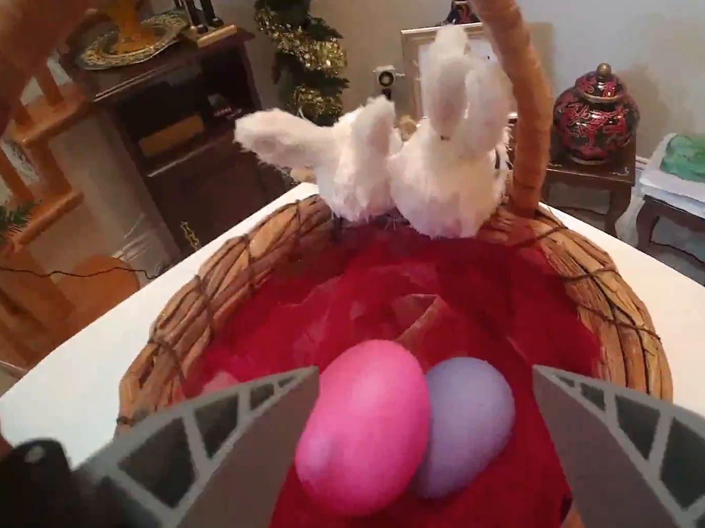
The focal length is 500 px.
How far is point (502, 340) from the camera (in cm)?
24.1
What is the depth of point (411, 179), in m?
0.22
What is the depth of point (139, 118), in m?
0.98
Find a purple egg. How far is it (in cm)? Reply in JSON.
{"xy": [463, 427], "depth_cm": 16.4}
